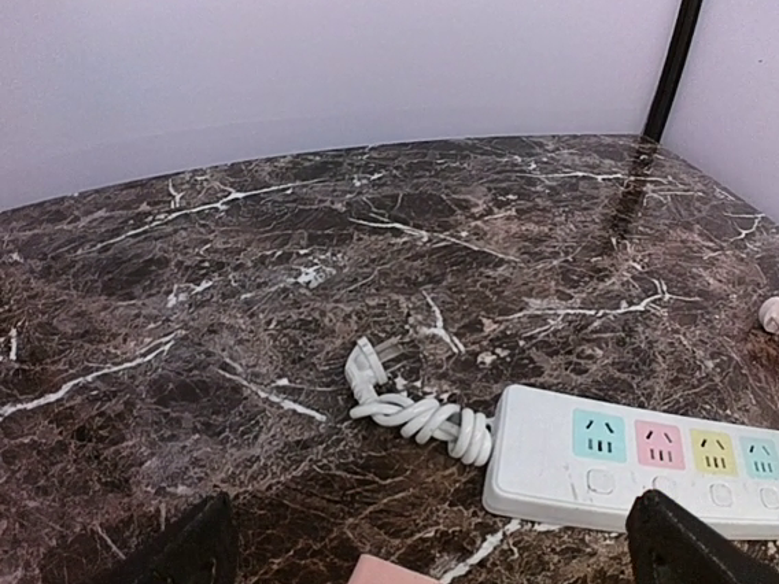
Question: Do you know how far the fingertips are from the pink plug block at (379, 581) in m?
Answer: About 0.126 m.

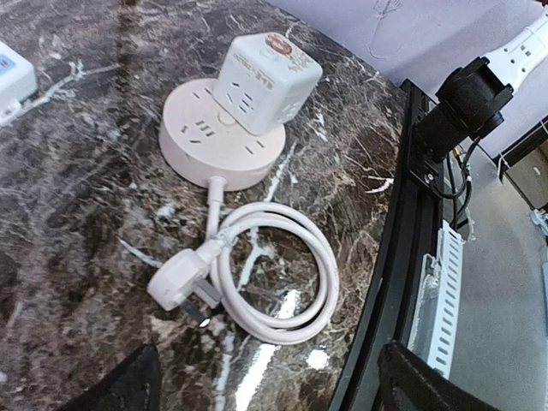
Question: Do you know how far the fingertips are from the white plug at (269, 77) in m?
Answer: About 0.164 m.

